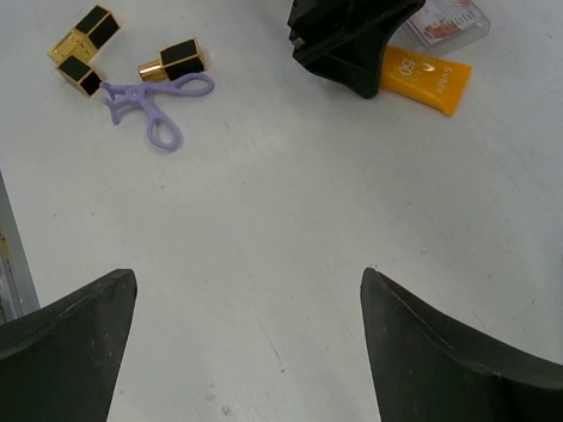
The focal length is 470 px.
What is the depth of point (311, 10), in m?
0.315
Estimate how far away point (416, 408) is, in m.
0.096
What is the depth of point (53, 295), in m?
0.386
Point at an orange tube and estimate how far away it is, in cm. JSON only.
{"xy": [432, 80], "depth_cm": 37.2}
